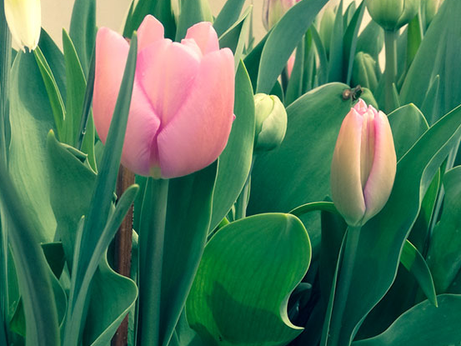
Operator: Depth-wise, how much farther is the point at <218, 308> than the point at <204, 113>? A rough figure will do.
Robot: 11 cm
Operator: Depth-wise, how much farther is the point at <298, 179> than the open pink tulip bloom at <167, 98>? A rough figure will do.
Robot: 18 cm
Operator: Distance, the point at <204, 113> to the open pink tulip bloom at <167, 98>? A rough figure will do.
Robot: 2 cm
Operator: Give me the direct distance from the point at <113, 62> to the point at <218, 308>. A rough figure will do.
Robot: 14 cm
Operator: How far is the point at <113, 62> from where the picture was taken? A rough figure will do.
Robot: 45 cm
